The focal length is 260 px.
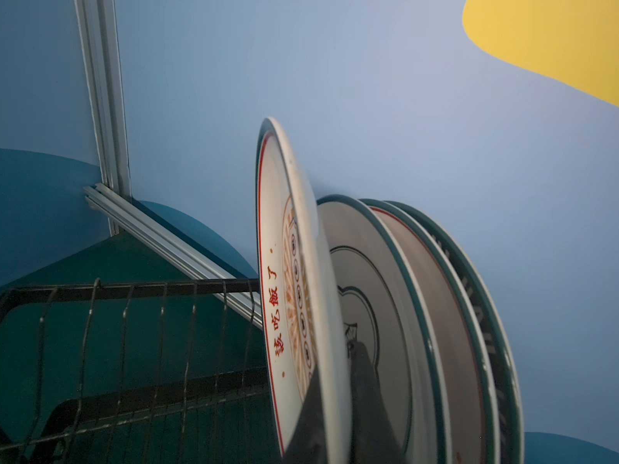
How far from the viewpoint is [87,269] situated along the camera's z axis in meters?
0.518

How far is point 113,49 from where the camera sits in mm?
426

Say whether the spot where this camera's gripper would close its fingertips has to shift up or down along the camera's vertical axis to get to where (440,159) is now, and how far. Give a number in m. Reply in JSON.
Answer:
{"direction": "up", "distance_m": 0.116}

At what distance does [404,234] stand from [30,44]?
55.2 centimetres

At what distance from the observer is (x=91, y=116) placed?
47.9cm

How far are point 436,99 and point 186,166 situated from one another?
15.98 inches

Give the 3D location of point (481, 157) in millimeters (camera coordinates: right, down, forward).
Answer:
(173, -70, 243)

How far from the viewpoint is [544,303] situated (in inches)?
10.63

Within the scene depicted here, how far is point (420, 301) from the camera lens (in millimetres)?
106

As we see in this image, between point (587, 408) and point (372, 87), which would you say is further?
point (587, 408)

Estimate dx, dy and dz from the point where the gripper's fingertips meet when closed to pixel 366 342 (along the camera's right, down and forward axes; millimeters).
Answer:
(27, 17, 60)

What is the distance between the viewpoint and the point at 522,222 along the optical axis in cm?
24.8

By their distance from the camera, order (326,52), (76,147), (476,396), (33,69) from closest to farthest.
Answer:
1. (476,396)
2. (326,52)
3. (33,69)
4. (76,147)

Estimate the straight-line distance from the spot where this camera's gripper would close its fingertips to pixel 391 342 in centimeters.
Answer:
5.0

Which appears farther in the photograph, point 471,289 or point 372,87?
point 372,87

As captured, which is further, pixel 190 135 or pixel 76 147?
pixel 76 147

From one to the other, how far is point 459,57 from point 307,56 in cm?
16.0

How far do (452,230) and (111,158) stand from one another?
599mm

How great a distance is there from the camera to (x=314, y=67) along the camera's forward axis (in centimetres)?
28.9

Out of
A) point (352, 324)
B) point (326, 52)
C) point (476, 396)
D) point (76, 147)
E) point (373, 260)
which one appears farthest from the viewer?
point (76, 147)

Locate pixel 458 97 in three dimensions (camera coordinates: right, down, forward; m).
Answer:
(0.145, -0.122, 0.232)

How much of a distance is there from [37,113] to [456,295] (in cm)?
60.1

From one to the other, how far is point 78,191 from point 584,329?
785 mm

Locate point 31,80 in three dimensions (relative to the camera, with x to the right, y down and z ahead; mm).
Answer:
(-398, -205, 397)

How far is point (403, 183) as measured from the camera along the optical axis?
0.291m

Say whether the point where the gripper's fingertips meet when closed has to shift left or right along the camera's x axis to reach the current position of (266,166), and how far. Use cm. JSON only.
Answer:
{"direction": "left", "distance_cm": 3.5}

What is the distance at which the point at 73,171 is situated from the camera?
503mm
